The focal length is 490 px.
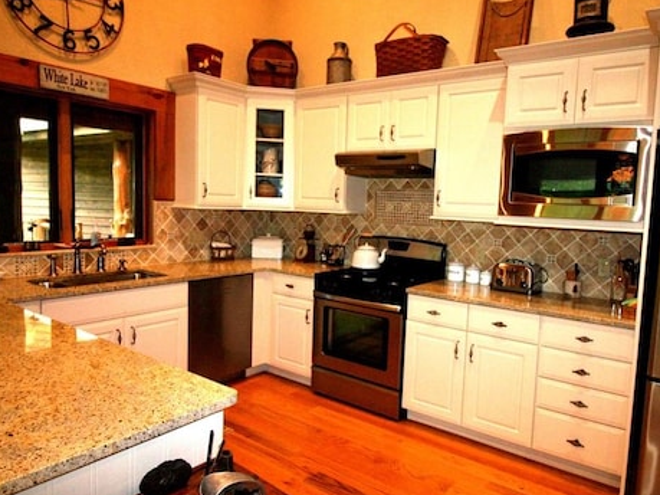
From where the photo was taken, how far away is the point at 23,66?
121 inches

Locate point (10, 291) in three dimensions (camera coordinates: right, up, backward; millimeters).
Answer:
(-1687, -232, -2653)

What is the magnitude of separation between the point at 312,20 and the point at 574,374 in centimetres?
353

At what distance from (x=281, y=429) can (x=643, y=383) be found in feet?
6.65

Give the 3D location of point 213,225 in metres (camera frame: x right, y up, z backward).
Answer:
(-1.00, 0.19, -4.23)

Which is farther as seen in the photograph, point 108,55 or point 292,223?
point 292,223

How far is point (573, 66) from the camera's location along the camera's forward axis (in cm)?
256

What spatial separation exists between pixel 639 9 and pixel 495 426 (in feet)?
8.54

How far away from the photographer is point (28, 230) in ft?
10.8

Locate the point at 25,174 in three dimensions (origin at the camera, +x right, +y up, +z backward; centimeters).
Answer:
(-198, 47, -325)

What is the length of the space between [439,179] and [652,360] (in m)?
1.62

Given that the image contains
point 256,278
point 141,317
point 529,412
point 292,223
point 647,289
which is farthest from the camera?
point 292,223

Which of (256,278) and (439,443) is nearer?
(439,443)

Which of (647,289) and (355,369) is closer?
(647,289)

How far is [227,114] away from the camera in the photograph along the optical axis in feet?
12.6

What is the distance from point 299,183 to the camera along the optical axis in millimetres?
3974

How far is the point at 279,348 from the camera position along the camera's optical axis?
383 centimetres

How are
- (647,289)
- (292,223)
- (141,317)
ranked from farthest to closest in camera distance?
(292,223) → (141,317) → (647,289)

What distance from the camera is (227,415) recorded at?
10.6ft

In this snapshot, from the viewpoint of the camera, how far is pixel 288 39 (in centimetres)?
449

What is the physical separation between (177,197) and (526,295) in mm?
2669

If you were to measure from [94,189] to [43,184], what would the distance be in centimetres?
34

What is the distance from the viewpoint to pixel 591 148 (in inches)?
97.8
